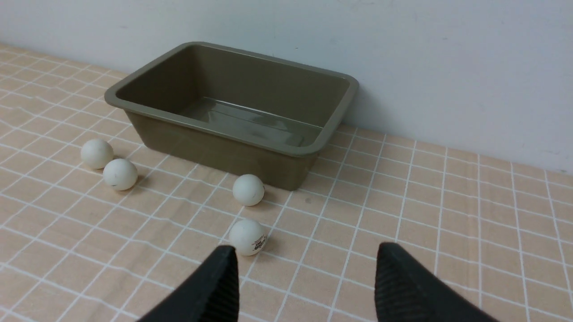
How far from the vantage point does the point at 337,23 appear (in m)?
0.609

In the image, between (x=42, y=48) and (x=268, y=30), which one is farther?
(x=42, y=48)

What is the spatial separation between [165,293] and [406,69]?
1.489 feet

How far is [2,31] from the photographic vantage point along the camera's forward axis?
859 millimetres

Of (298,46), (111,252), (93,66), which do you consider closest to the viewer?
(111,252)

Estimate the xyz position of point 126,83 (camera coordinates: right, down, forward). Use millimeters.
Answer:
(-239, -120, 577)

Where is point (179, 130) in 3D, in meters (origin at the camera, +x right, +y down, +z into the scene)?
(-0.154, -0.050, 0.539)

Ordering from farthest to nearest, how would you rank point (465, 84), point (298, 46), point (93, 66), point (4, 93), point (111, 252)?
point (93, 66), point (4, 93), point (298, 46), point (465, 84), point (111, 252)

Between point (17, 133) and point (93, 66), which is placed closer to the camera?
point (17, 133)

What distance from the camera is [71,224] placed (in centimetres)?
48.6

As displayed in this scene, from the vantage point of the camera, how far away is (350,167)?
60.7cm

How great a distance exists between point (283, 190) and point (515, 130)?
1.189 feet

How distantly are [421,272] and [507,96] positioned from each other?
1.895 ft

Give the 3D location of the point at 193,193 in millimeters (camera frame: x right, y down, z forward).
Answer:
(-135, 34, 540)

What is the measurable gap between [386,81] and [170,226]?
0.387 meters

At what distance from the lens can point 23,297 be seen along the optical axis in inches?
16.08

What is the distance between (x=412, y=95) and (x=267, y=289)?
0.382 m

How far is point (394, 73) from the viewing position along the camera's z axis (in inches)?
24.56

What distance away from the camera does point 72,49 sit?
0.821m

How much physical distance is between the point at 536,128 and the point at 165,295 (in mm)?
555

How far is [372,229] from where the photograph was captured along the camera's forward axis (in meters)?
0.511

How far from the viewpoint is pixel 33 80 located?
2.510ft

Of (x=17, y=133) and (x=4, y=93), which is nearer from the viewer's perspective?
(x=17, y=133)
